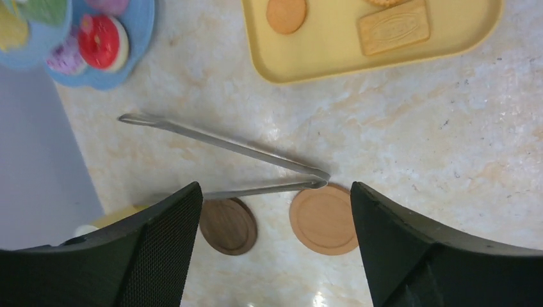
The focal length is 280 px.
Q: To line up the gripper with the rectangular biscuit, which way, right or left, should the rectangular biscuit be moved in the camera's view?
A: left
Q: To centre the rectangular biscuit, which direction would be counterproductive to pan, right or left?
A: left
